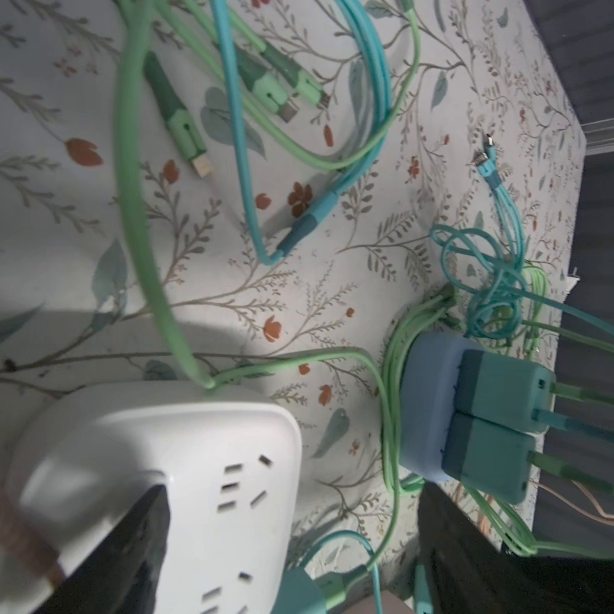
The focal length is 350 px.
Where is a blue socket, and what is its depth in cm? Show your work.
Location: (429, 405)
Edges: (411, 471), (451, 330)
Apparent span = sqrt((451 - 411)^2 + (471 - 330)^2) = 147 px
True span ≈ 9.6 cm
Depth = focal length * true span / apparent span = 350 * 9.6 / 147 = 22.9 cm
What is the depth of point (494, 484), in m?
0.214
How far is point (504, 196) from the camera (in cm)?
32.2
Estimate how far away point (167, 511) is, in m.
0.095
